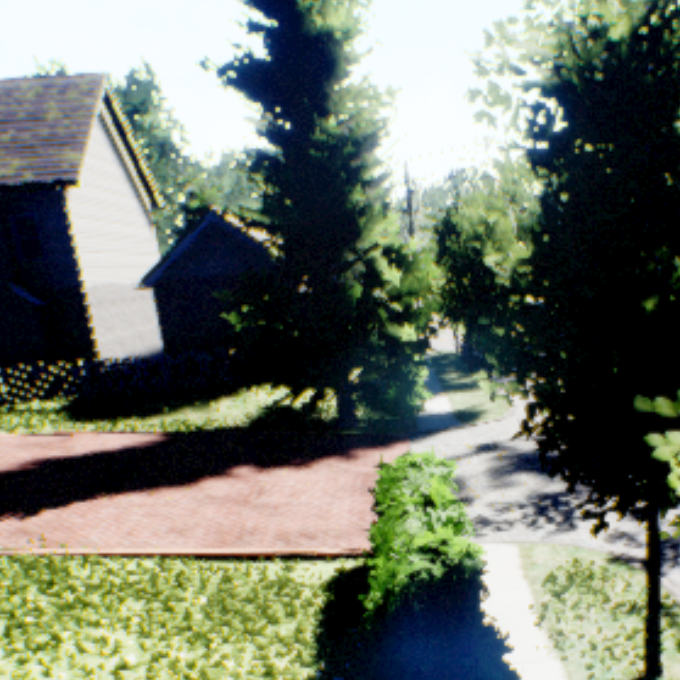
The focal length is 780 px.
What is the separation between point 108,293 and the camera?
107ft

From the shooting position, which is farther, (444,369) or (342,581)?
(444,369)

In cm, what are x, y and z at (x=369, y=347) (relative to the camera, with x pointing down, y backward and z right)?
(32, -2245, 89)

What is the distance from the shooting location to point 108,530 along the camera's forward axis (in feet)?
47.8

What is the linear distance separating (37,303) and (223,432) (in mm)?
10271

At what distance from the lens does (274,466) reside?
19339mm

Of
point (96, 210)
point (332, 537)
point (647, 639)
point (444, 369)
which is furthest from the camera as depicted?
point (444, 369)

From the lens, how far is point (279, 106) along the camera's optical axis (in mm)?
23046

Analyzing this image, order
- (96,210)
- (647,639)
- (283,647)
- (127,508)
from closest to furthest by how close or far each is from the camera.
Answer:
(647,639), (283,647), (127,508), (96,210)

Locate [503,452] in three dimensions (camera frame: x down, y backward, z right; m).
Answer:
(2.84, -19.29, 4.14)

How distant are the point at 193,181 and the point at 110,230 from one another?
22708 millimetres

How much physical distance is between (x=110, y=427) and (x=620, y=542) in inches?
652

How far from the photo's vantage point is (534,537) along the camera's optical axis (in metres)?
13.0

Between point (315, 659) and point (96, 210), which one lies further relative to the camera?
point (96, 210)

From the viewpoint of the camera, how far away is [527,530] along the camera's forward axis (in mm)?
13442

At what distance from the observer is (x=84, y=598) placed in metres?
11.3

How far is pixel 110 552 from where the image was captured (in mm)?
13260

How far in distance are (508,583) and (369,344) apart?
1212 centimetres

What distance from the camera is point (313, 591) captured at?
11667 millimetres

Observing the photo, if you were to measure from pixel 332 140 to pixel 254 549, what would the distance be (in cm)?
1277

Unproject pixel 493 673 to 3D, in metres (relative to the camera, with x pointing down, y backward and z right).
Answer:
(2.50, -5.42, 1.14)

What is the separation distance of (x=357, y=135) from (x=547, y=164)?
1656 centimetres
